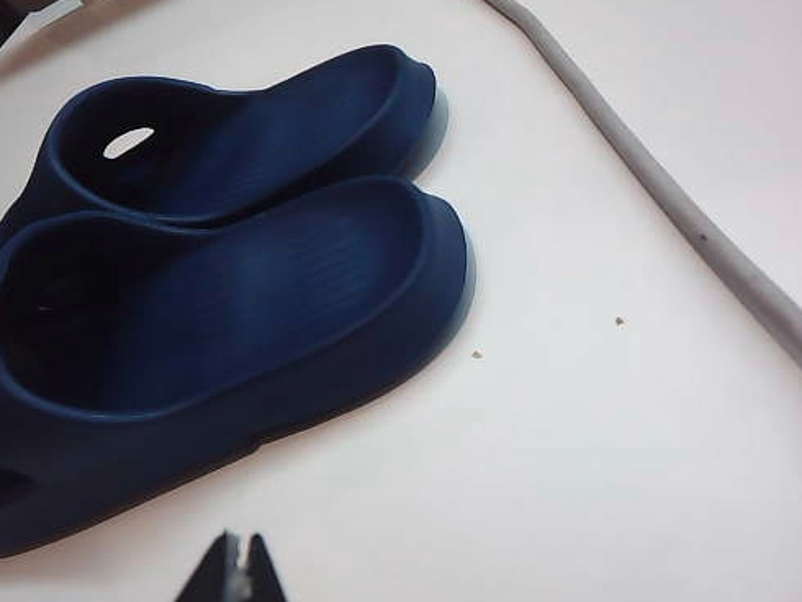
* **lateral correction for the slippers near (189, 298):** left
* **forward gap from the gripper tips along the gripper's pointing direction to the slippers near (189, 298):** 0.18 m
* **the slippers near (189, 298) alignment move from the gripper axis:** 0.04 m left / 0.08 m down
